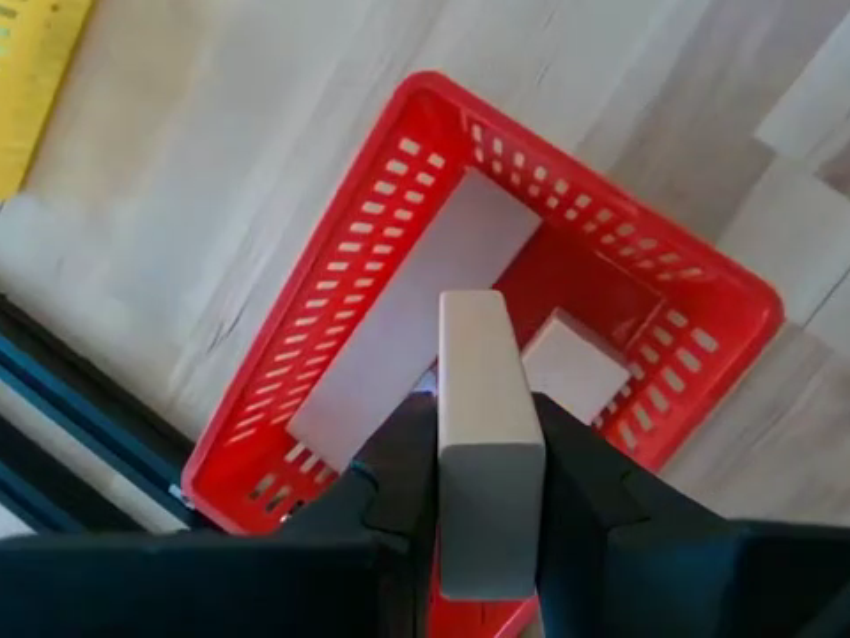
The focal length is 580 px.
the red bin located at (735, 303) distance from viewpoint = 15 cm
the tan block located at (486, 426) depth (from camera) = 8 cm
